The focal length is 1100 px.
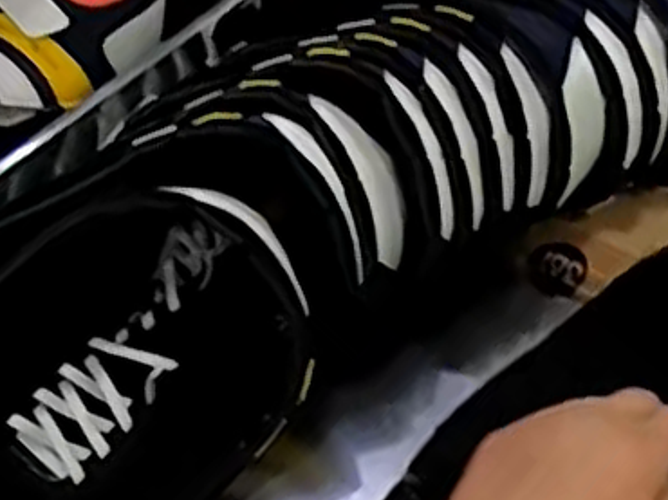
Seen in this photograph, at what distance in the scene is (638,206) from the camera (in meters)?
0.62

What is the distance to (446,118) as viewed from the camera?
54.2 cm

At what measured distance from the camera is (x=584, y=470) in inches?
14.79

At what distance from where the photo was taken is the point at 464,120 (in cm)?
54.5

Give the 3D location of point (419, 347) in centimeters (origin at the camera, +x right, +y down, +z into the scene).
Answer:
(4.7, 5.3, 59.6)

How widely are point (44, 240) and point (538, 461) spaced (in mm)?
243

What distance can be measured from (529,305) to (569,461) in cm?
24.1

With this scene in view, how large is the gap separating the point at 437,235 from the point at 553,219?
8.5cm

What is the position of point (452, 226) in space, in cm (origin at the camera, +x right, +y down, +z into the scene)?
(6.1, -1.2, 55.8)

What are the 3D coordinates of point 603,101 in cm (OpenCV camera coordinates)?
(14.0, -7.7, 55.9)

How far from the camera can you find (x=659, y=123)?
0.57 metres

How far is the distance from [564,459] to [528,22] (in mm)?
251

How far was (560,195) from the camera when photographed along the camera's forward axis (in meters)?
0.58

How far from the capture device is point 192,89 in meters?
0.58

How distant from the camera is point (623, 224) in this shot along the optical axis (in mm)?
611

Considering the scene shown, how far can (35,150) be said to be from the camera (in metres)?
0.59
